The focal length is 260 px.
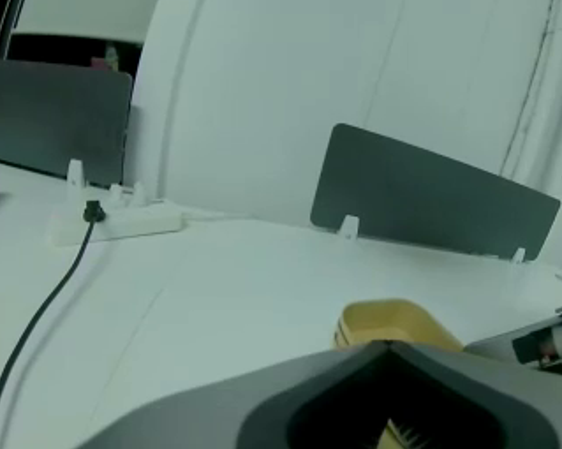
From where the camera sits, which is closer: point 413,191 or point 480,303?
point 480,303

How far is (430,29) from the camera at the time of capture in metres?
0.52

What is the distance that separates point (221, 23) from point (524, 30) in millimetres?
897

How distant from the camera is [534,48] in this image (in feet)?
1.60

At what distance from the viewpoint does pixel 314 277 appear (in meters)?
0.44

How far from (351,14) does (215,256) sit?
614mm

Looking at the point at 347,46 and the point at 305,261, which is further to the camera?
the point at 347,46

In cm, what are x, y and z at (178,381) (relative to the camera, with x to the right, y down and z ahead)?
(-10.3, 14.2, 24.2)

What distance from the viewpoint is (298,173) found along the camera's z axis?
26.62 inches

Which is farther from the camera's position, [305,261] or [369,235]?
[369,235]

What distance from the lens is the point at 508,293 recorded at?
1.471 ft

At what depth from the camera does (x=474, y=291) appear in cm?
45.0

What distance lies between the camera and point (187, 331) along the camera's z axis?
30.2 cm

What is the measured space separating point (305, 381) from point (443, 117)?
2.501 feet

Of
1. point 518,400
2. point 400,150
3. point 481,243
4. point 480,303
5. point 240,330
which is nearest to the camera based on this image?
point 518,400

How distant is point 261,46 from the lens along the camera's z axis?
571 mm

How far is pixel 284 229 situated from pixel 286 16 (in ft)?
1.63

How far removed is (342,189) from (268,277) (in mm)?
263

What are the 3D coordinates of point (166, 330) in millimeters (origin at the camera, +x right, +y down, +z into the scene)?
(-130, 113, 298)

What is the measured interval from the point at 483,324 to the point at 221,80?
745mm

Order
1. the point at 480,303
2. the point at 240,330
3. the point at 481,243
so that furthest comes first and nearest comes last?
the point at 481,243
the point at 480,303
the point at 240,330

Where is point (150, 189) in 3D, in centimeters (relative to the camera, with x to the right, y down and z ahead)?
(-31.7, -8.0, 66.6)

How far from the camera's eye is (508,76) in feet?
1.77
